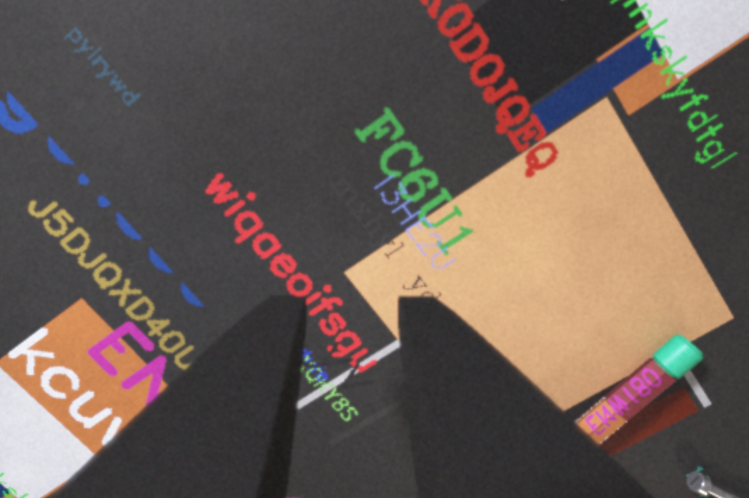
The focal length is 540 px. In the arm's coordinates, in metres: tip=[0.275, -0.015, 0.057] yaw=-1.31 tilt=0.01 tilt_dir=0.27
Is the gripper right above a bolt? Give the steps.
Bolt: at (706, 486)
Where the gripper would land: (352, 252)
Gap right in the picture ≈ 0.100 m
Gap up in the picture ≈ -0.068 m
Picture right, in the arm's axes = (cos(yaw), sin(yaw)) = (cos(-1.31), sin(-1.31)) = (0.258, -0.966)
Picture up, in the arm's axes = (-sin(yaw), cos(yaw)) = (0.966, 0.258)
Move = gap right × picture right + gap up × picture up = 0.100 × (0.258, -0.966) + (-0.068) × (0.966, 0.258) = (-0.040, -0.114) m
New position = tip + move = (0.275, -0.015) + (-0.040, -0.114) = (0.235, -0.129) m
Distance to move = √((-0.040)² + (-0.114)²) = 0.121 m
Lined up (within 0.02 m)? 0.121 ≥ 0.02, so no
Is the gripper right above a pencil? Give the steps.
Pencil: at (640, 388)
Where the gripper would land: (352, 252)
Gap right in the picture ≈ 0.075 m
Gap up in the picture ≈ -0.034 m
Picture right, in the arm's axes = (cos(yaw), sin(yaw)) = (cos(-1.31), sin(-1.31)) = (0.258, -0.966)
Picture up, in the arm's axes = (-sin(yaw), cos(yaw)) = (0.966, 0.258)
Move = gap right × picture right + gap up × picture up = 0.075 × (0.258, -0.966) + (-0.034) × (0.966, 0.258) = (-0.013, -0.081) m
New position = tip + move = (0.275, -0.015) + (-0.013, -0.081) = (0.262, -0.096) m
Distance to move = √((-0.013)² + (-0.081)²) = 0.082 m
Lined up (within 0.02 m)? 0.082 ≥ 0.02, so no
